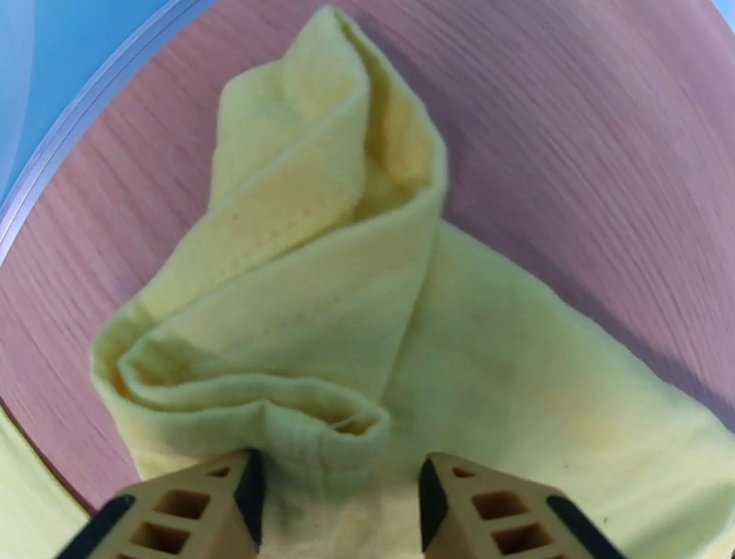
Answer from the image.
range to pixel [577, 256] (centimetres): 9
pixel [511, 254] camera depth (centimetres): 9
true distance pixel [511, 254] to pixel [577, 256] (centimetres): 2
estimated 3D distance, pixel [120, 439] to pixel [149, 376] (centimetres): 4
measured depth of pixel [114, 394] (centimetres): 8
spatial distance pixel [235, 379] to pixel [33, 214] (centimetres): 10
